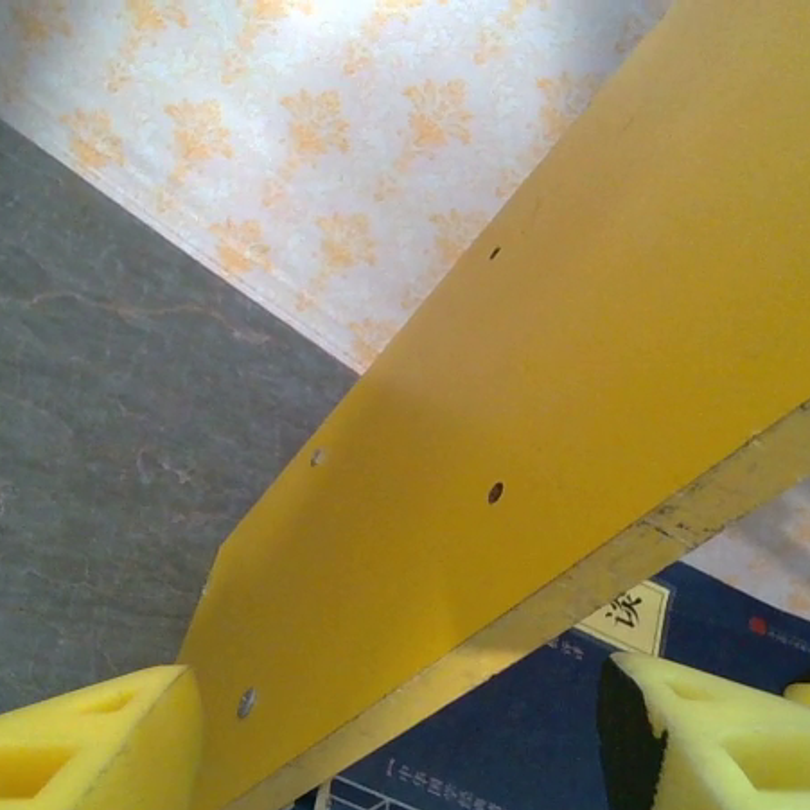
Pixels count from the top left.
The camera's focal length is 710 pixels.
Taking image rows numbered from the top, is the row of the blue book at (498, 780) minus the row of the yellow label at (629, 620) positive or negative?
A. negative B. positive
=> B
If this shot were printed on clear film and looked at from the front, would the yellow label at (629, 620) appear on the left or right of the blue book at (498, 780)?
A. left B. right
=> B
Measuring the gap starting at the yellow label at (629, 620) and ending at the gripper, which direction would the ruler point, from the camera's view, right or left?
A. left B. right
=> A
Viewing this photo on a small screen that starts at the top and scrolls down, which of the blue book at (498, 780) or the yellow label at (629, 620) comes into view last?
A. the yellow label B. the blue book
=> B
